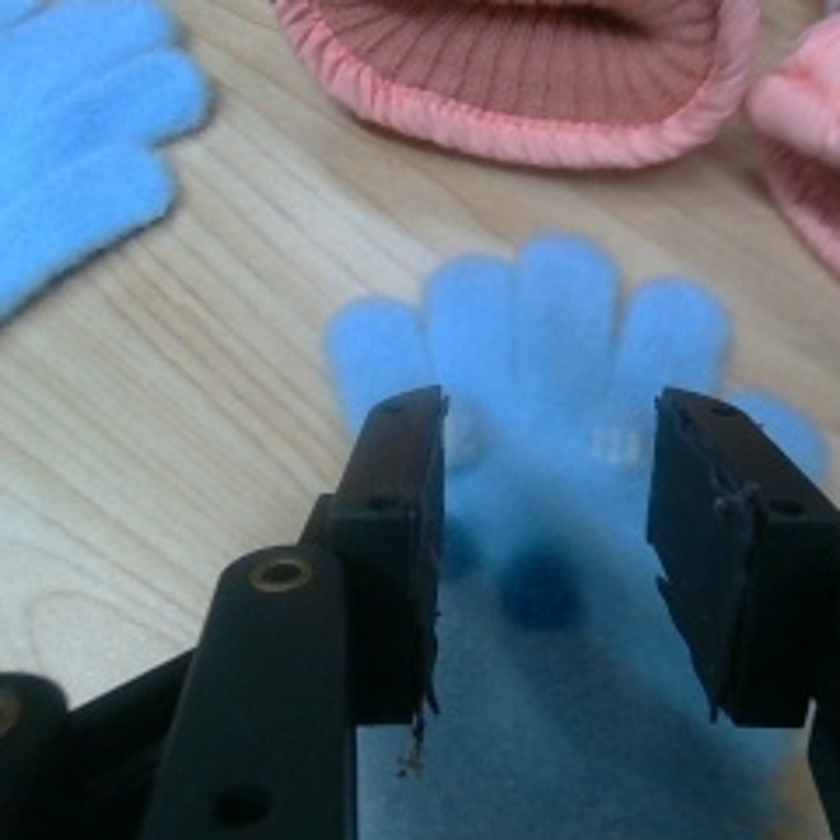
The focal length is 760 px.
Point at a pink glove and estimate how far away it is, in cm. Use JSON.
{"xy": [540, 82], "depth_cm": 15.0}
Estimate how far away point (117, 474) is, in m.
0.14
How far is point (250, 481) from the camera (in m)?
0.14
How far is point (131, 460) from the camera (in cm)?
14.3
